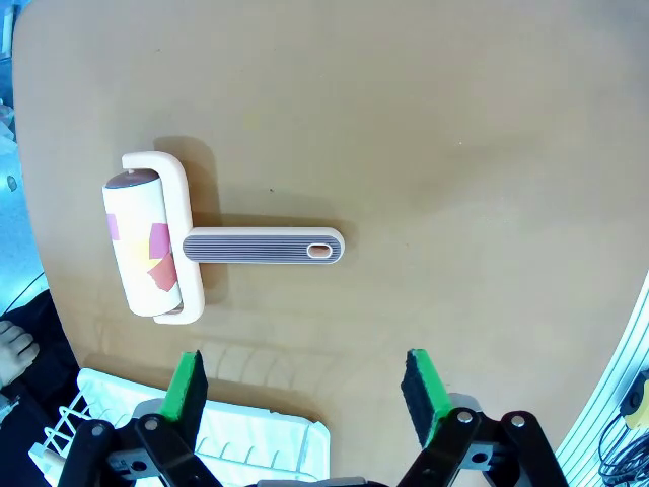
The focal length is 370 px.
[INFO] camera range to the point at 278,449: 35.6 centimeters
[INFO] spatial distance the point at 567,290 to the point at 265,87: 27.4 centimeters
[INFO] the point at 265,87 distance to camera: 22.7 centimeters
[INFO] the point at 455,223 depth estimate: 24.7 centimeters
[INFO] range to the point at 595,309: 25.2 centimeters
[INFO] camera depth of the point at 514,92: 20.1 centimeters
